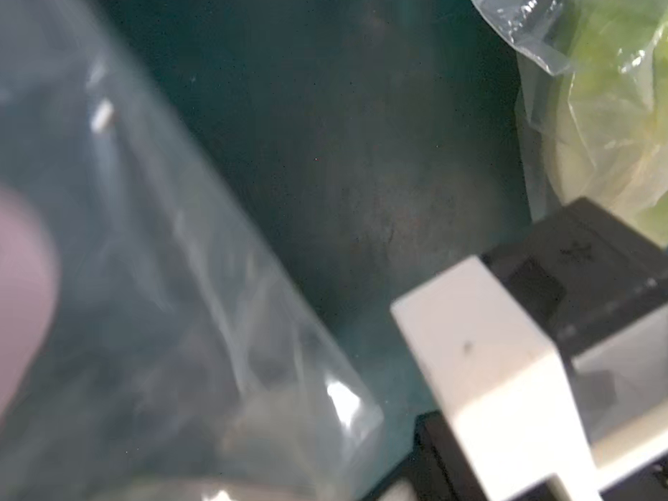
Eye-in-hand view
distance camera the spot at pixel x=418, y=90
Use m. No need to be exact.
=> In this image, the depth of the spot at pixel x=418, y=90 is roughly 0.24 m.
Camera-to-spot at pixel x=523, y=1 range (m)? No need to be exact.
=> The image puts the spot at pixel x=523, y=1 at a depth of 0.20 m.
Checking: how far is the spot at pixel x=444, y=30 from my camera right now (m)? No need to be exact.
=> The camera depth at the spot at pixel x=444, y=30 is 0.24 m.
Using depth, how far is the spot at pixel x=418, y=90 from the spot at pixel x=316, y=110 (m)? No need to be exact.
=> Straight-line distance, the spot at pixel x=418, y=90 to the spot at pixel x=316, y=110: 0.06 m.
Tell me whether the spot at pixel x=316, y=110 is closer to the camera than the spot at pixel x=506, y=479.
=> no
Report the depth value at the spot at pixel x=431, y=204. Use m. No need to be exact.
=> From the lens, the spot at pixel x=431, y=204 is about 0.26 m away.
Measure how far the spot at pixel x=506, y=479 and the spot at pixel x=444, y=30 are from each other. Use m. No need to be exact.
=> distance from the spot at pixel x=506, y=479 to the spot at pixel x=444, y=30 is roughly 0.22 m
